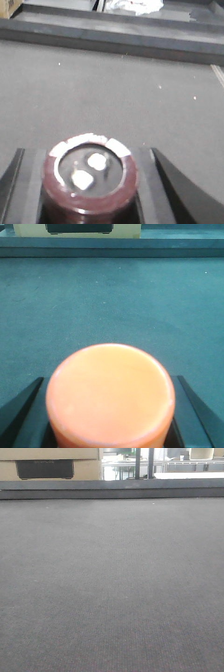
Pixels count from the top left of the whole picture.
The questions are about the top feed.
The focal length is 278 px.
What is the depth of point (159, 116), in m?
0.676
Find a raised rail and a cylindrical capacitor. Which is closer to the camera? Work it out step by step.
Raised rail: at (131, 36), depth ≈ 88.3 cm
Cylindrical capacitor: at (89, 172), depth ≈ 8.6 cm
Compare the depths: 8.6 < 88.3
Closer: cylindrical capacitor
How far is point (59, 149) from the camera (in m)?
0.093
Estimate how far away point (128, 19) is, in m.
1.165
